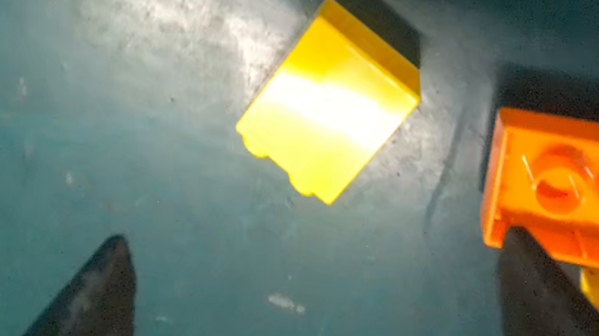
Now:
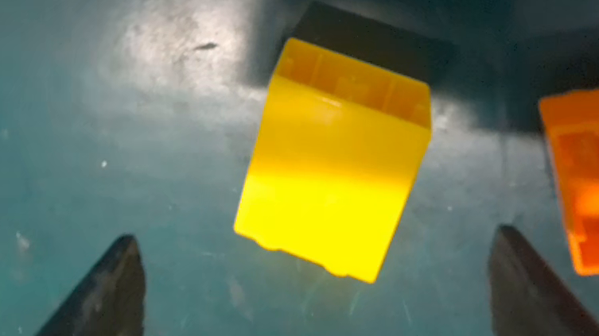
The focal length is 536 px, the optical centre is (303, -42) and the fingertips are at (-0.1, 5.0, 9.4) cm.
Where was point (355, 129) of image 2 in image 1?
[360, 84]
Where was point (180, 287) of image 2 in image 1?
[151, 173]
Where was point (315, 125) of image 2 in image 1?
[330, 71]
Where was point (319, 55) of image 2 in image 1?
[346, 17]
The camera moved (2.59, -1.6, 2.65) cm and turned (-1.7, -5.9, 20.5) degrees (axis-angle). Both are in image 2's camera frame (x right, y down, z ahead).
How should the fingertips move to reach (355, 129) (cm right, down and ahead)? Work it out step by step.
Same point in image 1: (360, 84)
Lens distortion: small
Corrected for the turn = (360, 84) rotated by (1.7, 5.9, -20.5) degrees = (454, 32)
Disparity in x = 454 - 355 = 99 px
Pixels from centre = 454 - 303 = 151 px
Depth = (focal length · move right - pixels from centre · move ahead) / disparity = (536 · 2.59 - 151 · 2.65) / 99 = (1388.24 - 400.15) / 99 = 988.09 / 99 = 10.0 cm
Right of the camera ≈ 1.0 cm
Down from the camera ≈ 3.0 cm
From the fingertips = (right, down, depth) - fingertips = (1.0, 3.0, 10.0) - (-0.1, 5.0, 9.4) = (1.1, -2.0, 0.6) cm
Between the fingers? maybe
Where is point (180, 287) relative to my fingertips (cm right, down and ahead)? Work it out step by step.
Same point in image 1: (151, 173)
Lens distortion: small
Corrected for the turn = (151, 173) rotated by (1.7, 5.9, -20.5) degrees = (288, 181)
Disparity in x = 288 - 180 = 108 px
Pixels from centre = 288 - 303 = -15 px
Depth = (focal length · move right - pixels from centre · move ahead) / disparity = (536 · 2.59 - (-15) · 2.65) / 108 = (1388.24 - (-39.75)) / 108 = 1427.99 / 108 = 13.2 cm
Right of the camera ≈ -3.0 cm
Down from the camera ≈ 7.6 cm
From the fingertips = (right, down, depth) - fingertips = (-3.0, 7.6, 13.2) - (-0.1, 5.0, 9.4) = (-2.9, 2.6, 3.8) cm
Between the fingers? no
